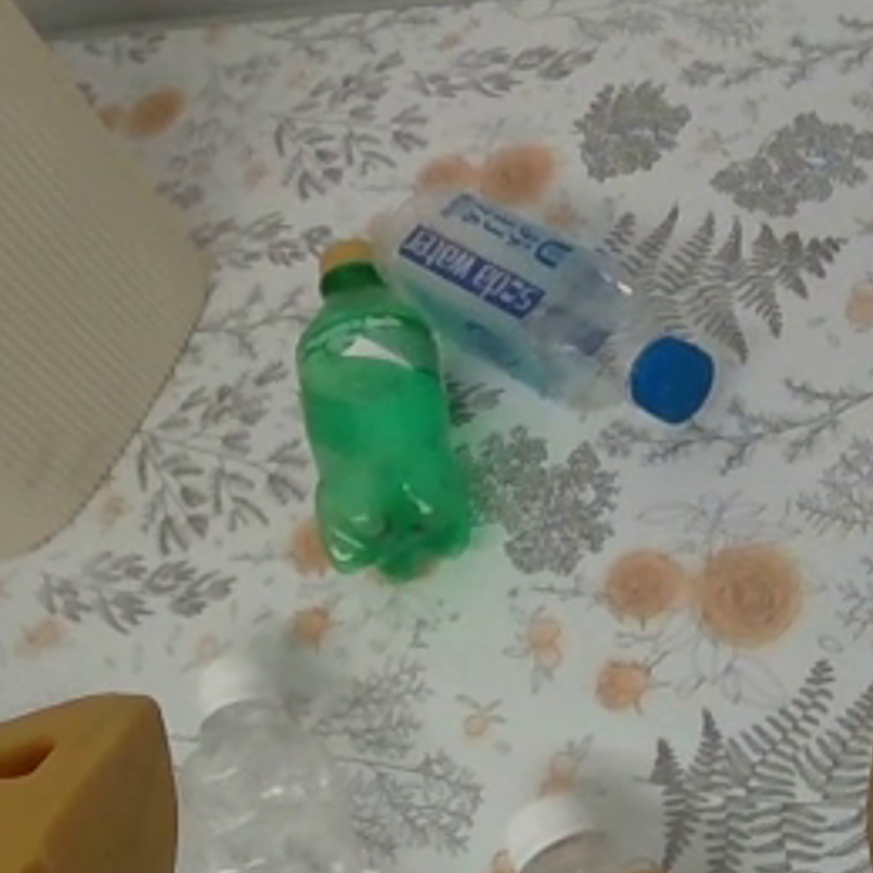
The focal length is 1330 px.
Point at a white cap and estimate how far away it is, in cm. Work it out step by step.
Location: (552, 817)
Endpoints: (509, 844), (584, 806)
Span in the image = sqrt((584 - 509)^2 + (844 - 806)^2) = 84 px
Real span ≈ 2.7 cm
Depth = focal length * real span / span in the image = 1330 * 2.7 / 84 = 42.8 cm
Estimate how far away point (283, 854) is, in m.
0.493
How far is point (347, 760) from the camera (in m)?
0.509
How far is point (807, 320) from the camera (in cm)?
54.9
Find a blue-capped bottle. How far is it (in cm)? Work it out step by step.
Location: (515, 293)
Endpoints: (513, 373), (576, 243)
Span in the image = sqrt((576 - 513)^2 + (373 - 243)^2) = 144 px
Real span ≈ 6.0 cm
Depth = focal length * real span / span in the image = 1330 * 6.0 / 144 = 55.4 cm
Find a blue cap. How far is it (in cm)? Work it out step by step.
Location: (669, 377)
Endpoints: (652, 416), (688, 343)
Span in the image = sqrt((688 - 652)^2 + (416 - 343)^2) = 81 px
Real span ≈ 3.1 cm
Depth = focal length * real span / span in the image = 1330 * 3.1 / 81 = 50.9 cm
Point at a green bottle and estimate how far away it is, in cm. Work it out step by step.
Location: (394, 505)
Endpoints: (306, 424), (444, 397)
Span in the image = sqrt((444 - 306)^2 + (424 - 397)^2) = 141 px
Real span ≈ 5.9 cm
Depth = focal length * real span / span in the image = 1330 * 5.9 / 141 = 55.7 cm
